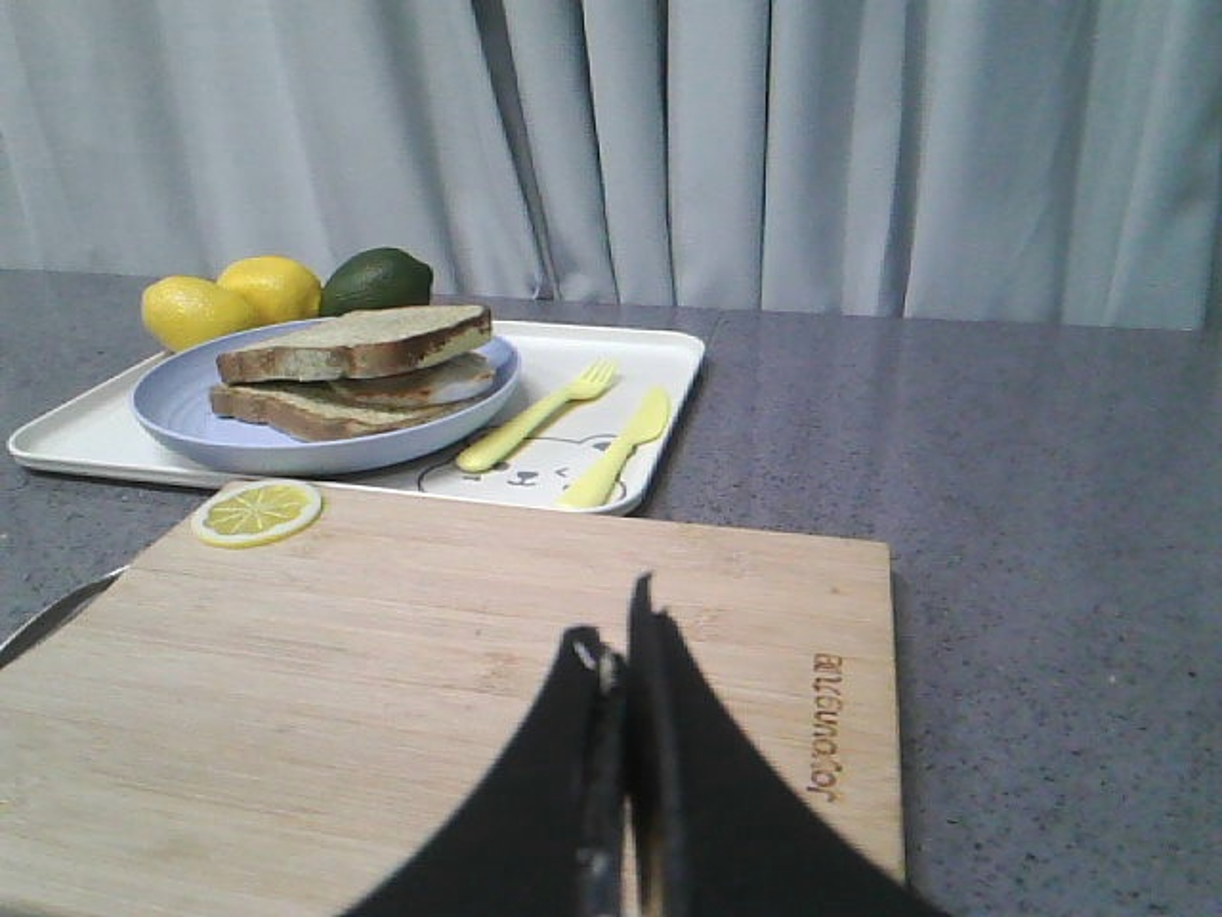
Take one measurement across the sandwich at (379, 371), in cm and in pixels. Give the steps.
Physical span: about 16.4 cm
Edges: (213, 388), (488, 361)
Span in the image = sqrt((488 - 213)^2 + (388 - 361)^2) = 276 px
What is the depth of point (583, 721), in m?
0.088
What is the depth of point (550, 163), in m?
0.748
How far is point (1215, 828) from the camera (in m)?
0.295
